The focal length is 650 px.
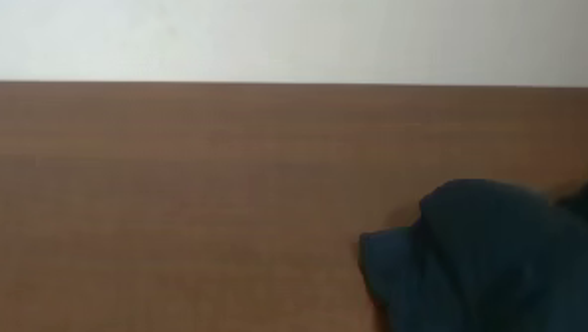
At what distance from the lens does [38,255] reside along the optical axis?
392 mm

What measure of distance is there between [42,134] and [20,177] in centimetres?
6.8

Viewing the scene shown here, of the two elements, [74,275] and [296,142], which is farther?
[296,142]

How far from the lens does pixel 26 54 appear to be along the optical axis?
1.972ft

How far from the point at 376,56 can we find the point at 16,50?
0.346 metres

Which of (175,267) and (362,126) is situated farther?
(362,126)

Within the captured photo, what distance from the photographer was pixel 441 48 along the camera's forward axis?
616mm

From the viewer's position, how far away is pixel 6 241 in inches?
15.83

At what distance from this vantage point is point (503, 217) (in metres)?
0.391

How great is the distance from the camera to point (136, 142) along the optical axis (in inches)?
20.56

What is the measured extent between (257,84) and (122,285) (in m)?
0.304

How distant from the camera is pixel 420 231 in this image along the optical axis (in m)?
0.411

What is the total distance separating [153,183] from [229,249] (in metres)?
0.096

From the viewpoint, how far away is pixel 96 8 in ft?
1.911

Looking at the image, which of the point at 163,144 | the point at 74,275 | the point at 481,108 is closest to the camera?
the point at 74,275

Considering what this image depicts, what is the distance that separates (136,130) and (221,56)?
123 mm

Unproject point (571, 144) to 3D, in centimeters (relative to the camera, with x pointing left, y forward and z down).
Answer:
(-22.0, 54.1, -1.8)

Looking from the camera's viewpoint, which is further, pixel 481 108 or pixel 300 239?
pixel 481 108

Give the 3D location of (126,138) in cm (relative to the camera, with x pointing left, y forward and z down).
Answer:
(14.1, 52.9, -2.3)

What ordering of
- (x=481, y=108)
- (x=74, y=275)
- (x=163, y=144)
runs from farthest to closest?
1. (x=481, y=108)
2. (x=163, y=144)
3. (x=74, y=275)

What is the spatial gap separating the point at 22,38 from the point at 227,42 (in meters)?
0.197

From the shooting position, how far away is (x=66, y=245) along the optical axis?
0.401 meters

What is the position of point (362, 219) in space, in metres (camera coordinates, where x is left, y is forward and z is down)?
(-0.044, 0.439, 0.036)
